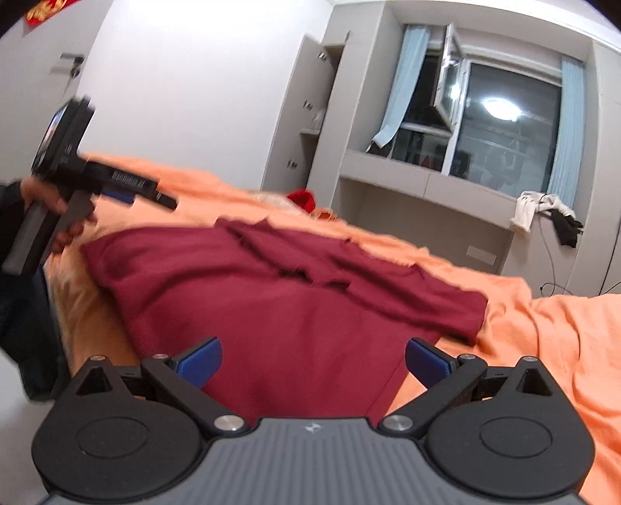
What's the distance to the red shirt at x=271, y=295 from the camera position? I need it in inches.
11.5 inches
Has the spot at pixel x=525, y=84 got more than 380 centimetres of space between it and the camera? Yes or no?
no
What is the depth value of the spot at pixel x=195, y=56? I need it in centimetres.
138.1 centimetres
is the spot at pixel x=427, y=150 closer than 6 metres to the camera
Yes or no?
yes
